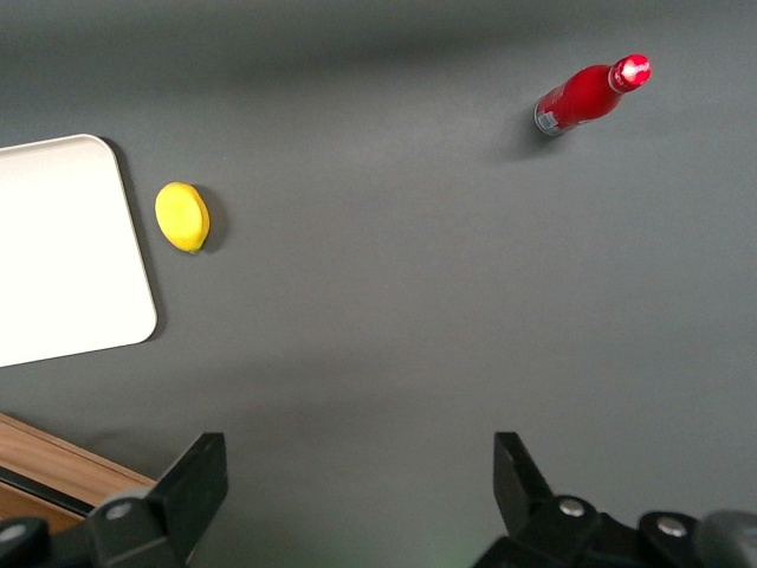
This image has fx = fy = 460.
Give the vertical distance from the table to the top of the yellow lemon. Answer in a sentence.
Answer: Measured up from the table, the highest point of the yellow lemon is at 4.2 centimetres.
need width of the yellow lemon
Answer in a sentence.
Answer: From the image, the width of the yellow lemon is estimated at 5.7 centimetres.
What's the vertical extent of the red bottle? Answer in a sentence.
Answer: The red bottle stands 17.8 centimetres high.
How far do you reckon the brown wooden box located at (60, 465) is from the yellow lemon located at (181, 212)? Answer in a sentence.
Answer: The actual distance between the brown wooden box located at (60, 465) and the yellow lemon located at (181, 212) is close to 36.1 centimetres.
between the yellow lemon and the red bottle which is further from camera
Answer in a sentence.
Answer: Of the two, the yellow lemon and the red bottle, the farther is the yellow lemon.
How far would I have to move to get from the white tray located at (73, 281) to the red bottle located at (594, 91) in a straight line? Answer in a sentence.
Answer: The white tray located at (73, 281) and the red bottle located at (594, 91) sit about 65.4 centimetres from each other.
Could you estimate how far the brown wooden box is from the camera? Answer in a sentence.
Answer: The range from the camera to the brown wooden box is 57.5 centimetres.
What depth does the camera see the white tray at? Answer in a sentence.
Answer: The white tray has a depth from the camera of 58.9 centimetres.
